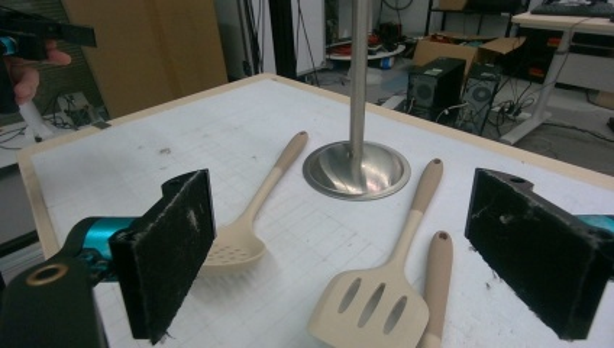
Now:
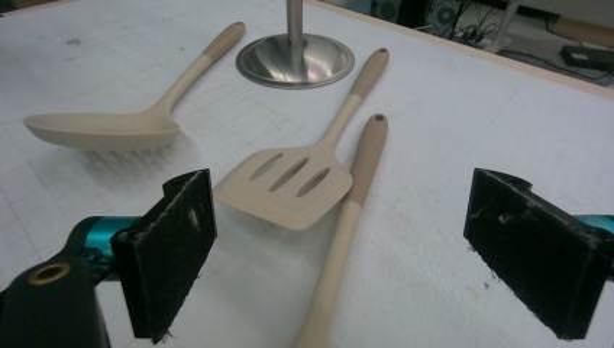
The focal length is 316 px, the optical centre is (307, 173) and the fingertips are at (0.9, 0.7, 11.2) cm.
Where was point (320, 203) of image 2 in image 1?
[406, 343]
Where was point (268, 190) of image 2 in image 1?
[357, 326]
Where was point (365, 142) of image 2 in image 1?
[434, 263]
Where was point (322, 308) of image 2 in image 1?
out of view
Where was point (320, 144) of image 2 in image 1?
[391, 264]
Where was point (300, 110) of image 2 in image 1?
[365, 224]
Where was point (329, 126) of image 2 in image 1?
[396, 244]
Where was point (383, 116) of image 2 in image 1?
[446, 234]
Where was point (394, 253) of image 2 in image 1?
out of view
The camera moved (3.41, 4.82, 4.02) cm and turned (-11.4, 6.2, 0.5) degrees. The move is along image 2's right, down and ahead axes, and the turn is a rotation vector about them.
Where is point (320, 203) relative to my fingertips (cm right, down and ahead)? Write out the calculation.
Same point in image 1: (406, 343)
Lens distortion: small
Corrected for the turn = (406, 343) rotated by (11.4, -6.2, -0.5) degrees = (364, 265)
Disparity in y = 265 - 203 = 62 px
Pixels from centre = 265 - 173 = 92 px
Depth = (focal length × move down - pixels from centre × move ahead) / disparity = (316 × 4.82 - 92 × 4.02) / 62 = (1523.12 - 369.84) / 62 = 1153.28 / 62 = 18.6 cm
Right of the camera = (x - centre x) × depth / focal length = (320 - 307) × 18.6 / 316 = 0.8 cm
Down from the camera = (y - centre y) × depth / focal length = (203 - 173) × 18.6 / 316 = 1.8 cm
From the fingertips = (right, down, depth) - fingertips = (0.8, 1.8, 18.6) - (0.9, 0.7, 11.2) = (-0.1, 1.1, 7.4) cm
Between the fingers? no
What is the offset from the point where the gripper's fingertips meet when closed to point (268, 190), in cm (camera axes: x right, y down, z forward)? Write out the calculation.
Same point in image 1: (357, 326)
Lens distortion: small
Corrected for the turn = (357, 326) rotated by (11.4, -6.2, -0.5) degrees = (321, 253)
Disparity in y = 253 - 190 = 63 px
Pixels from centre = 253 - 173 = 80 px
Depth = (focal length × move down - pixels from centre × move ahead) / disparity = (316 × 4.82 - 80 × 4.02) / 63 = (1523.12 - 321.6) / 63 = 1201.52 / 63 = 19.1 cm
Right of the camera = (x - centre x) × depth / focal length = (268 - 307) × 19.1 / 316 = -2.4 cm
Down from the camera = (y - centre y) × depth / focal length = (190 - 173) × 19.1 / 316 = 1.0 cm
From the fingertips = (right, down, depth) - fingertips = (-2.4, 1.0, 19.1) - (0.9, 0.7, 11.2) = (-3.3, 0.3, 7.9) cm
Between the fingers? no
